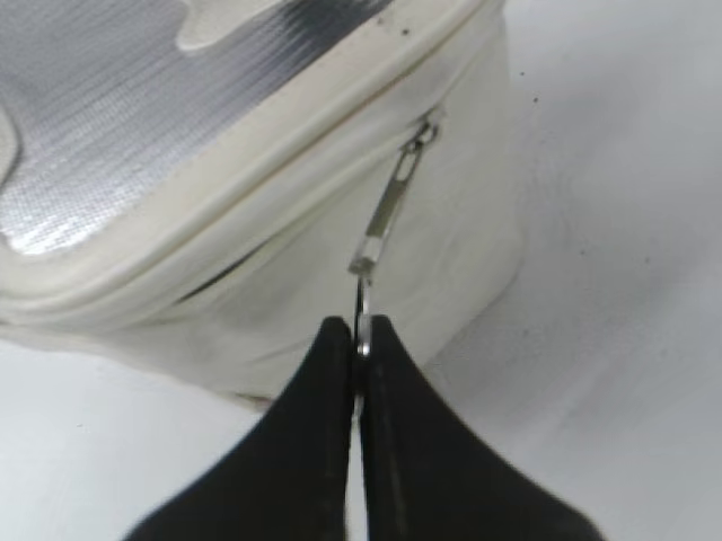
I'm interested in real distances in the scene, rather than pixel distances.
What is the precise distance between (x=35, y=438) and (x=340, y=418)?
0.733ft

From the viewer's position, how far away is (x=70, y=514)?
229mm

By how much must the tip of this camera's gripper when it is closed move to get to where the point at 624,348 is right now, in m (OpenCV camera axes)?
(0.095, 0.010, 0.080)

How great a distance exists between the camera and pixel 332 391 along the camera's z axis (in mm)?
89

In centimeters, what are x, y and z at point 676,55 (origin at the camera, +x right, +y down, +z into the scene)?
(13.6, -8.5, 24.3)

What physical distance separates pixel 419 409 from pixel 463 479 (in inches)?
0.71

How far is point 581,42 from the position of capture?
10.13 inches

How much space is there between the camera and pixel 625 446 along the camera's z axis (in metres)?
0.189

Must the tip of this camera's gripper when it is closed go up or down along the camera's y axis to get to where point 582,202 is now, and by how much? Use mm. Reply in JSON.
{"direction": "up", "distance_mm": 45}

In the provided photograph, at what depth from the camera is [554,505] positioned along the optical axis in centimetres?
6.0

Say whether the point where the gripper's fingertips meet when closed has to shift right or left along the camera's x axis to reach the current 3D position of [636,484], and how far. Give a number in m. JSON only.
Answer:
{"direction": "right", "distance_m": 0.091}

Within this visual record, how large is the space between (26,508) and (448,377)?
7.35 inches

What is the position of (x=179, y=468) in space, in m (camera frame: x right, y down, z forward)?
(-0.074, 0.088, 0.224)

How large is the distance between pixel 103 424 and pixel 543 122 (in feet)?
0.765

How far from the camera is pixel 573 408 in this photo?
0.198m

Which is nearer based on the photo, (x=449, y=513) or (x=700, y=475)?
(x=449, y=513)

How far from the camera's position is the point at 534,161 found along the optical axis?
0.241 metres

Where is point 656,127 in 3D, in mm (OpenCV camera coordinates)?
(122, -51, 232)

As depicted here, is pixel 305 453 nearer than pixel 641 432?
Yes

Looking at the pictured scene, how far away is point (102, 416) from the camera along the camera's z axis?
0.242 meters

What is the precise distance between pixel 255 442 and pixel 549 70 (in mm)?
234

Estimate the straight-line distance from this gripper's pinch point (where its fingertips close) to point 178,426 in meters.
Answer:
0.141

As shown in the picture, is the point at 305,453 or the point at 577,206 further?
the point at 577,206

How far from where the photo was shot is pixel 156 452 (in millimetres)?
229

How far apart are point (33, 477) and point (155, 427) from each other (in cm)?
6.0
